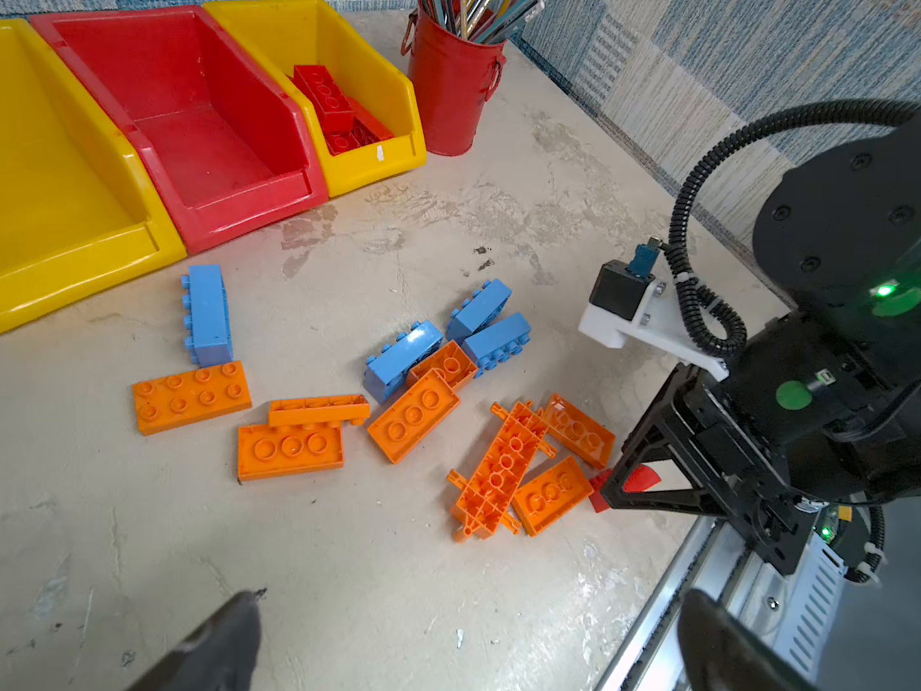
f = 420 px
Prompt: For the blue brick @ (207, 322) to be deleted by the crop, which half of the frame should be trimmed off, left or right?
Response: left

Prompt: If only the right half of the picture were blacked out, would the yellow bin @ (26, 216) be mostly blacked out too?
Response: no

